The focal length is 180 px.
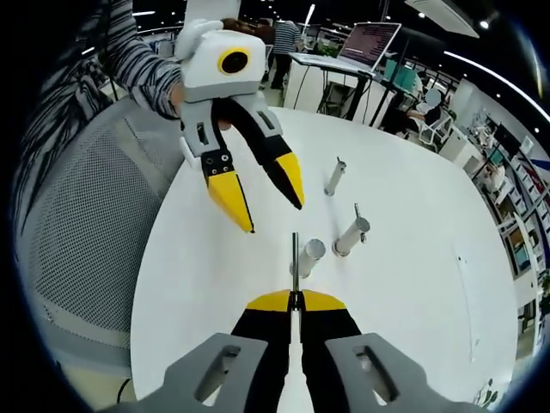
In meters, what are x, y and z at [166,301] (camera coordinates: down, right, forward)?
(0.105, -0.138, 0.157)

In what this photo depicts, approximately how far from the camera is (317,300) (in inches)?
3.75

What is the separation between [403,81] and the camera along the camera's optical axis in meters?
1.065

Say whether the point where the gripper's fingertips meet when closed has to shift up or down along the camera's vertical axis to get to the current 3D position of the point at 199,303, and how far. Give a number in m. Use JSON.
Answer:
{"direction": "down", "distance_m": 0.041}

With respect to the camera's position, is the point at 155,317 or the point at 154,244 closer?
the point at 155,317

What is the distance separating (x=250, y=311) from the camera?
0.081 metres

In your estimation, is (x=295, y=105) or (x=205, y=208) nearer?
(x=205, y=208)

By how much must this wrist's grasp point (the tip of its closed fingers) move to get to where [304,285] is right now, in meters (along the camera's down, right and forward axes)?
(0.025, 0.018, 0.075)

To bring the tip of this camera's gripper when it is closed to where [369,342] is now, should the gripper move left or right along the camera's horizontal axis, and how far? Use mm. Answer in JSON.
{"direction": "right", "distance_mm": 26}

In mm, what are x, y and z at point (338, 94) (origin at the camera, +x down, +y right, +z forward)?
(-1560, 699, 2017)

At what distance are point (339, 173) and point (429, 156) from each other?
0.578 metres

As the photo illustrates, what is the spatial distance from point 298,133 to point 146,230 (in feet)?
1.217

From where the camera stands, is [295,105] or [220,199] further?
[295,105]

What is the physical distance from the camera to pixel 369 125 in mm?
1695

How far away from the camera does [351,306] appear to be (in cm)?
19.0

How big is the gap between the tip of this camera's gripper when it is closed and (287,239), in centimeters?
11.1

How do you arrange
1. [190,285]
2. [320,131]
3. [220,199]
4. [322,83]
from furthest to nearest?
[322,83] > [320,131] > [190,285] > [220,199]

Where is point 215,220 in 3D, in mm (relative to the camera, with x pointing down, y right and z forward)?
(14, -95, 233)

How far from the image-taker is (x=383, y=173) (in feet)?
1.211

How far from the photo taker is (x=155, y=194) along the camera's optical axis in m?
0.251

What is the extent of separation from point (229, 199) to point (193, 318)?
0.144 metres

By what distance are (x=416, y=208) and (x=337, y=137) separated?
25.9 centimetres

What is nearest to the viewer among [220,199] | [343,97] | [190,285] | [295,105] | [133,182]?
[220,199]

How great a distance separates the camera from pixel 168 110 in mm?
166

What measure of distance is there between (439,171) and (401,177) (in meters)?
0.294

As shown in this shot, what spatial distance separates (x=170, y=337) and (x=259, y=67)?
28.8 cm

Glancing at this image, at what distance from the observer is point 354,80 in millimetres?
1494
